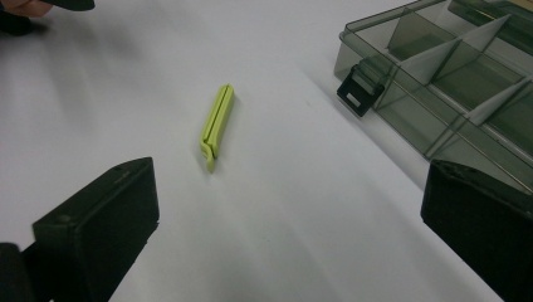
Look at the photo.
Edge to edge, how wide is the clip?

approximately 13 mm

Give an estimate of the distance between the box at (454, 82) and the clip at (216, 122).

approximately 176 mm

